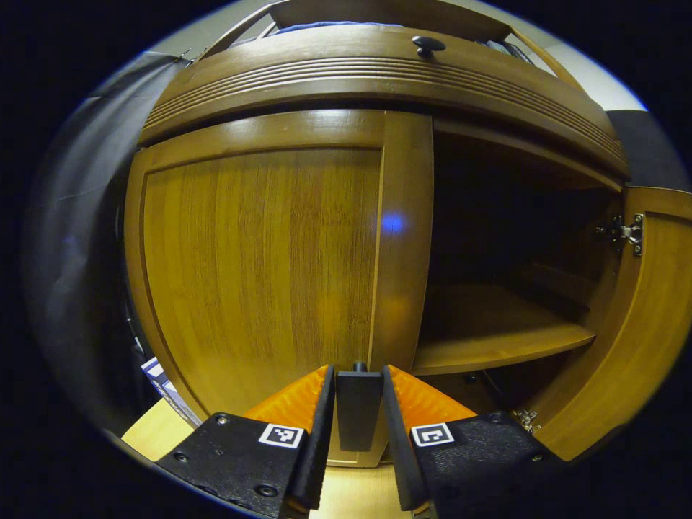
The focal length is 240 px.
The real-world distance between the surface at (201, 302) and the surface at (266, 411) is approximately 12.4 cm.
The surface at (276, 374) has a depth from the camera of 17.2 cm.
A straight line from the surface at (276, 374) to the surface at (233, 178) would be 18.0 cm long.
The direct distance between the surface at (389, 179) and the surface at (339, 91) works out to 7.7 cm.
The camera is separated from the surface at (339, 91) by 11.1 cm.
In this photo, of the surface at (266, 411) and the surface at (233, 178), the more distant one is the surface at (233, 178).
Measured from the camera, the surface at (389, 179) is 12.7 cm away.
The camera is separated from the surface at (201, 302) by 16.2 cm.
